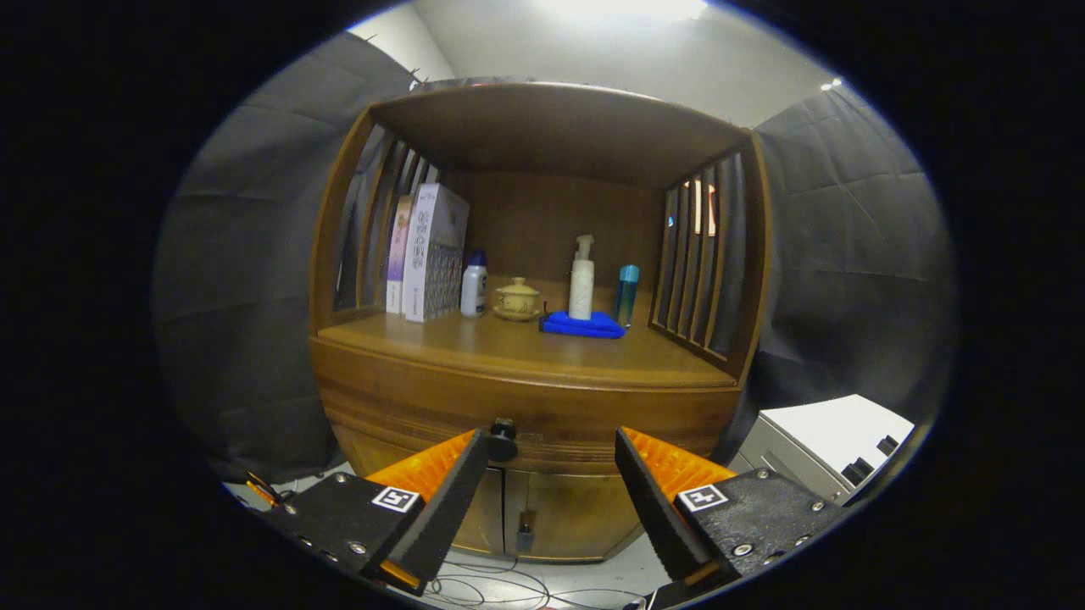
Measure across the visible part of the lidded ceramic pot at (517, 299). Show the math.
True size ≈ 7.6 cm
Edges: (496, 299), (538, 299)
Apparent size = 538 - 496 = 42 px
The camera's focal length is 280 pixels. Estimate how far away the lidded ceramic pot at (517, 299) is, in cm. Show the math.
Distance = focal length × true size / apparent size = 280 × 7.6 / 42 = 50.7 cm
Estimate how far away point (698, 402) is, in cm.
26.6
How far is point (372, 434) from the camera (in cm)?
27.5
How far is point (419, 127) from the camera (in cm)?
30.8
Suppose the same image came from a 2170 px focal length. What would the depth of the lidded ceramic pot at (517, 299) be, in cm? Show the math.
Distance = focal length × true size / apparent size = 2170 × 7.6 / 42 = 392.7 cm
